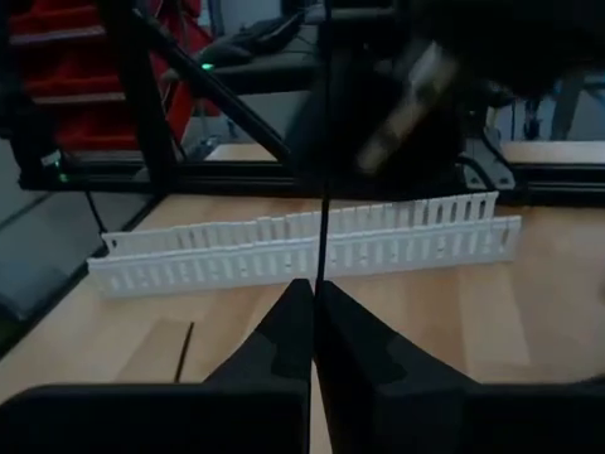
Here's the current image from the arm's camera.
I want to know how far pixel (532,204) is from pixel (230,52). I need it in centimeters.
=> 67
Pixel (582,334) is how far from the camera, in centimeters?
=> 32
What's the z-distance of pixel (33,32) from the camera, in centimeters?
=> 213
